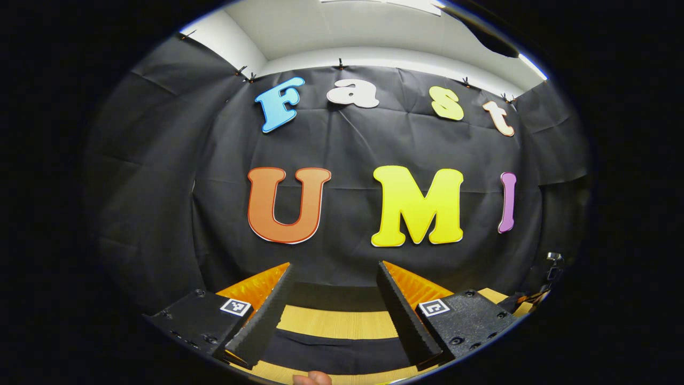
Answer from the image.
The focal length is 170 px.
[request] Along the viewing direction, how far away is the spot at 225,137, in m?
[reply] 0.676 m
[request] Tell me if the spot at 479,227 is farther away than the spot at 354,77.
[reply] no
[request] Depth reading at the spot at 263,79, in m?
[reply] 0.792 m
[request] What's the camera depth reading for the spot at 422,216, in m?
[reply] 0.611 m
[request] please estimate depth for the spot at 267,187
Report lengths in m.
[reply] 0.665 m
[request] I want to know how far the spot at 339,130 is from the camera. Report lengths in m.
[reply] 0.696 m
